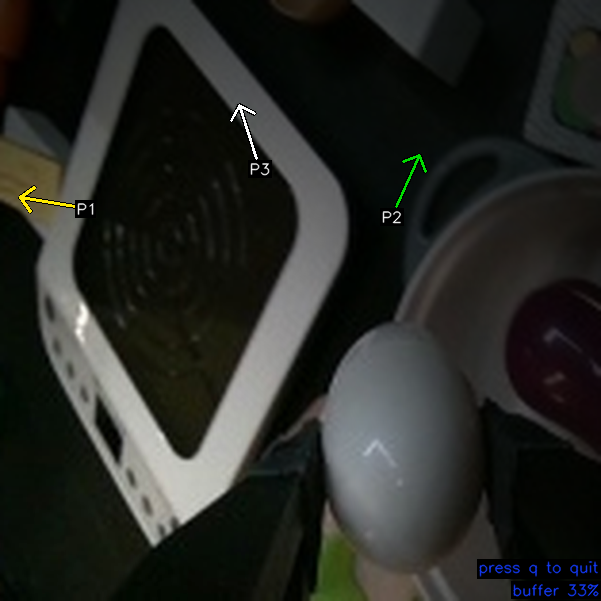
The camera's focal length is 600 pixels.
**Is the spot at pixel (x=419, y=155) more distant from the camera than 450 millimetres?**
No.

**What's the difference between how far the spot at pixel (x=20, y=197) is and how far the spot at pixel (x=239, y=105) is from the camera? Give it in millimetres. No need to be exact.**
Around 111 millimetres, I think.

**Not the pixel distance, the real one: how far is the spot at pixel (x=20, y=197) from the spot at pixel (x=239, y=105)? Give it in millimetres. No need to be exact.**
182 millimetres or so.

